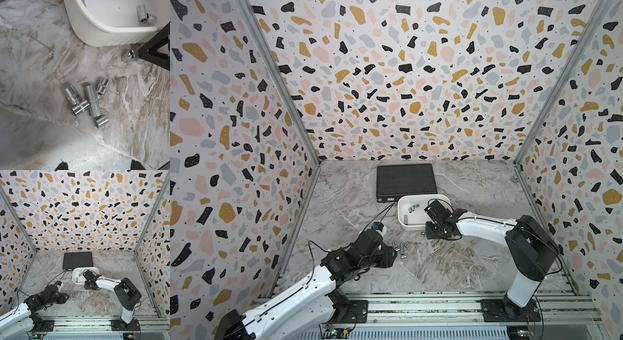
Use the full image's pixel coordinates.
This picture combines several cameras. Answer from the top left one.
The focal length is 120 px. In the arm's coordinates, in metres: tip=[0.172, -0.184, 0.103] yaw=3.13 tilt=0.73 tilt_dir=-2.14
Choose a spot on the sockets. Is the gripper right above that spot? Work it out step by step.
Sockets: pixel (90, 103)
Spot straight below the gripper: (74, 144)
Error right in the picture ≈ 0.021 m
Error up in the picture ≈ 0.059 m
Picture right, in the arm's axes = (cos(yaw), sin(yaw)) = (cos(3.13), sin(3.13)) = (-1.000, 0.012)
Picture up, in the arm's axes = (-sin(yaw), cos(yaw)) = (-0.012, -1.000)
Move = error right × picture right + error up × picture up = 0.021 × (-1.000, 0.012) + 0.059 × (-0.012, -1.000) = (-0.022, -0.059) m
Target = tip + move = (0.172, -0.184) + (-0.022, -0.059) = (0.150, -0.243) m
Length of the move = √((-0.022)² + (-0.059)²) = 0.063 m
Lined up (within 0.02 m)? 0.063 ≥ 0.02, so no
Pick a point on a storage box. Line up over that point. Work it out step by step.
Storage box: pixel (90, 28)
Spot straight below the gripper: (74, 144)
Error right in the picture ≈ 0.005 m
Error up in the picture ≈ 0.144 m
Picture right, in the arm's axes = (cos(yaw), sin(yaw)) = (cos(3.13), sin(3.13)) = (-1.000, 0.012)
Picture up, in the arm's axes = (-sin(yaw), cos(yaw)) = (-0.012, -1.000)
Move = error right × picture right + error up × picture up = 0.005 × (-1.000, 0.012) + 0.144 × (-0.012, -1.000) = (-0.007, -0.144) m
Target = tip + move = (0.172, -0.184) + (-0.007, -0.144) = (0.165, -0.328) m
Length of the move = √((-0.007)² + (-0.144)²) = 0.144 m
Already lined up (within 0.02 m)? 0.144 ≥ 0.02, so no
